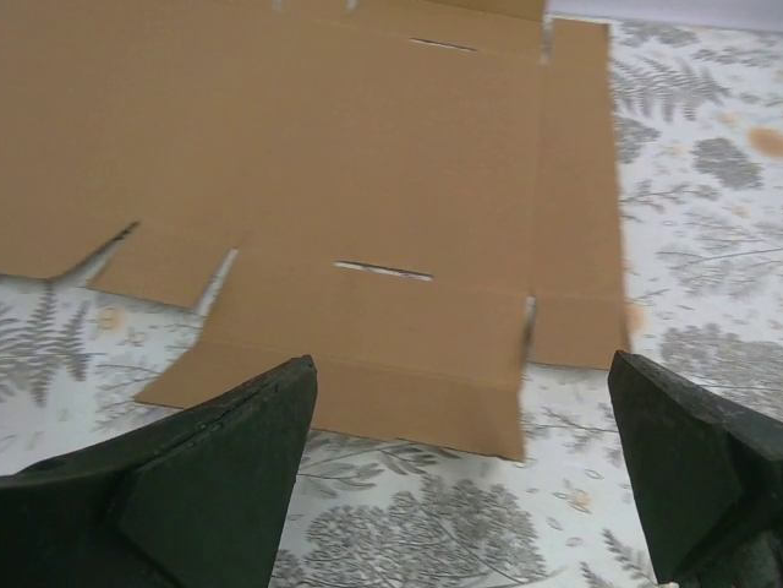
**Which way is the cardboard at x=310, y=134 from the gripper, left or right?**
left

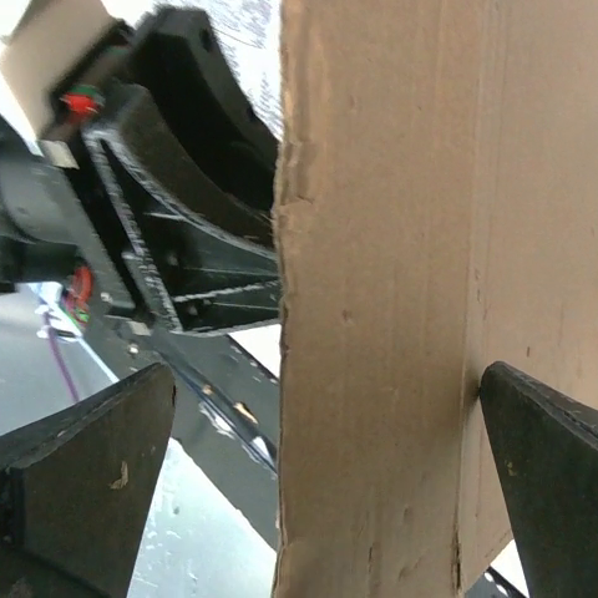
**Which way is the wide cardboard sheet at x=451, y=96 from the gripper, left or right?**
right

